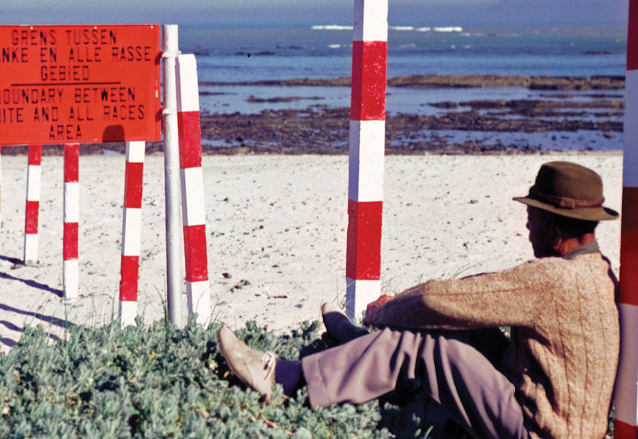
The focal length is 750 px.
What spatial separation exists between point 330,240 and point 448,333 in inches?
176

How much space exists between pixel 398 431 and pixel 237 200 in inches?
253

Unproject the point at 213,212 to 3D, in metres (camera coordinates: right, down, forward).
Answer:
(-1.25, -0.09, 8.86)

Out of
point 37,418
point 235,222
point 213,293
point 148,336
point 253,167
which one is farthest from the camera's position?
point 253,167

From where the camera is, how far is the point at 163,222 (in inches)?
330

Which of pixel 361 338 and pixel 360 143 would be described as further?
pixel 360 143

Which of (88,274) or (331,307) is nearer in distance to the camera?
(331,307)

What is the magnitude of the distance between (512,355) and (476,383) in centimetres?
22

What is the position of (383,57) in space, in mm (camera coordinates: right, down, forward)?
(326, -822, 3812)

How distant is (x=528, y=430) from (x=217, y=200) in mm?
6753

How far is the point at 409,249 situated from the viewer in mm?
7393

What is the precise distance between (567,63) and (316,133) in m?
42.0

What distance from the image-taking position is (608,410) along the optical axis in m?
3.15

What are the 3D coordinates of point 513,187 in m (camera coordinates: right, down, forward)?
(2.42, -0.40, 9.56)

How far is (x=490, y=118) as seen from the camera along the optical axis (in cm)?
2078

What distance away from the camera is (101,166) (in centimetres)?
1196

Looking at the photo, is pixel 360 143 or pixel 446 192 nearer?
pixel 360 143

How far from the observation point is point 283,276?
6727 mm

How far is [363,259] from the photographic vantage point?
158 inches

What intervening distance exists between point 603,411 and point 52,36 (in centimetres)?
322

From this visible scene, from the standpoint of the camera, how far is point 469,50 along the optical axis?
7280 cm

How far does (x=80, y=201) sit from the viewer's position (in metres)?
9.55

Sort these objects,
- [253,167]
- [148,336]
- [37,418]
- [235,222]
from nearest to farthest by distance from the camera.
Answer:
1. [37,418]
2. [148,336]
3. [235,222]
4. [253,167]
